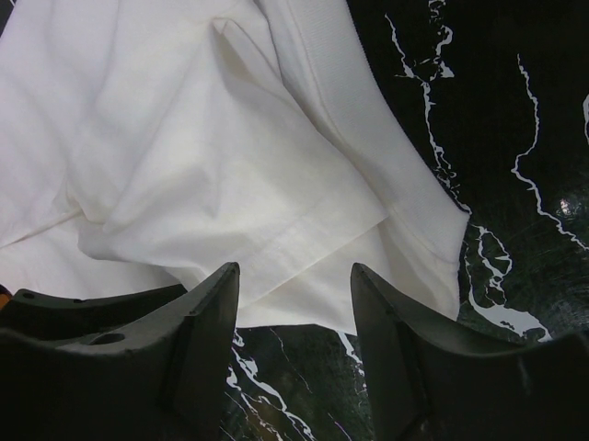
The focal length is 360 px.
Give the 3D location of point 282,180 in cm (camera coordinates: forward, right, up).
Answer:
(18.1, -0.8, 2.2)

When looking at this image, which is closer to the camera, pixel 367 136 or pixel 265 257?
pixel 367 136

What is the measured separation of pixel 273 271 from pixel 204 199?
6.0 cm

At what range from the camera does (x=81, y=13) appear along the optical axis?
203 mm

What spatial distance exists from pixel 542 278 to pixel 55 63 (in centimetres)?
30.7

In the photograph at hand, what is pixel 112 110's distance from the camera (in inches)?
8.85

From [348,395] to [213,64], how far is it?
0.238 metres

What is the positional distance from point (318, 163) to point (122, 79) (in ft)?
0.423

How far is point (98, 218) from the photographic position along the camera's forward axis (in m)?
0.295

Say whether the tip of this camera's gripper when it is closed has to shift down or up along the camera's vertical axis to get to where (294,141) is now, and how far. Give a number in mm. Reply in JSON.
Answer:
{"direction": "up", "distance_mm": 58}

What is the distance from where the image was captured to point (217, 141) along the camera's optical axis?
0.615ft

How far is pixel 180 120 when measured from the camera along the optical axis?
19.7 cm

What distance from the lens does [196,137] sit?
197 mm

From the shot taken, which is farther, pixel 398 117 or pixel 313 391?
pixel 313 391

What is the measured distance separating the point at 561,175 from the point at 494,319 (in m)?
0.078

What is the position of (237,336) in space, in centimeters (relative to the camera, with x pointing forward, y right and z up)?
(30.1, -5.0, -9.4)

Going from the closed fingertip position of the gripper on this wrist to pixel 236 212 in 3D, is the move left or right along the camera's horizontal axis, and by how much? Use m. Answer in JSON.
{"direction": "left", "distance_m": 0.033}

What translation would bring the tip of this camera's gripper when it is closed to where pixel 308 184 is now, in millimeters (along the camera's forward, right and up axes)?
(26, 7, 39)

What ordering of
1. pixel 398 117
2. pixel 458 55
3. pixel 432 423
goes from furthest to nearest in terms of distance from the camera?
1. pixel 398 117
2. pixel 458 55
3. pixel 432 423

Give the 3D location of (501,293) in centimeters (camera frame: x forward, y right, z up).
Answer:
(16.7, 9.5, -3.2)

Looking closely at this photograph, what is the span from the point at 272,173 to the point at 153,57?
8.8 cm

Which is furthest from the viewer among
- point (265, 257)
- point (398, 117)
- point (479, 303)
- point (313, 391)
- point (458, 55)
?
point (313, 391)

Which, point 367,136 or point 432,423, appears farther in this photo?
point 367,136

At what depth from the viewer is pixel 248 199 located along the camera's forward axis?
198 mm

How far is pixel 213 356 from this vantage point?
103mm

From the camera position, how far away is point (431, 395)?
0.203 feet

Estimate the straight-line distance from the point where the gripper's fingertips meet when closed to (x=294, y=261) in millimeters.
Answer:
50
